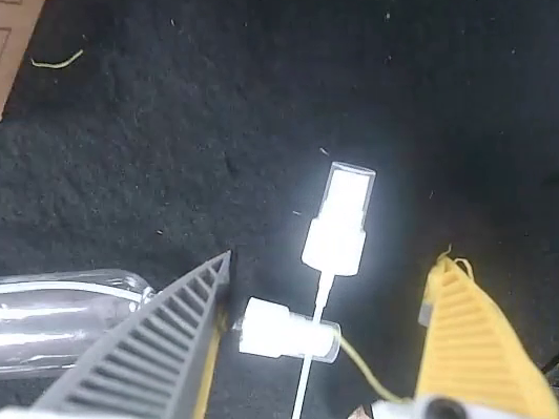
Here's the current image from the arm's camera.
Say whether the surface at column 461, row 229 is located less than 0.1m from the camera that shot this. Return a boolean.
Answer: False
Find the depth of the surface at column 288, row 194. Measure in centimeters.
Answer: 21
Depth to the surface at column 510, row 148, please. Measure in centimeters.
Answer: 19
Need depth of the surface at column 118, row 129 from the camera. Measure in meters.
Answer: 0.20
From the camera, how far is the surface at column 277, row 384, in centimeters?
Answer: 24
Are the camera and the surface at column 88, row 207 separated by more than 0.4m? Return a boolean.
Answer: False
